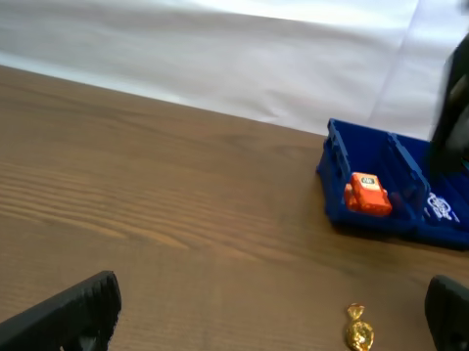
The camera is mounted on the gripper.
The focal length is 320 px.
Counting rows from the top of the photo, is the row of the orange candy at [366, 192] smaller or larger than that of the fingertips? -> The row number is smaller for the orange candy at [366, 192].
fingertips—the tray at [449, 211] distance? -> Around 0.391 m to the tray at [449, 211].
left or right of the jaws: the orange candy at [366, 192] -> I'd say right.
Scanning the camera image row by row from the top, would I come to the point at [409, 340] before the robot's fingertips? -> No.
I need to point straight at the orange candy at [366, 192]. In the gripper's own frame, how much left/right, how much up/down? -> The gripper should go 0.107 m to the right and 0.119 m down.
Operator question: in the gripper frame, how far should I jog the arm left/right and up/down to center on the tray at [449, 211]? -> To line the gripper up with the tray at [449, 211] in its own frame, it should move 0.219 m to the right and 0.148 m down.
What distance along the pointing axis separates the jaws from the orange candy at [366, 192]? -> Close to 0.281 m.
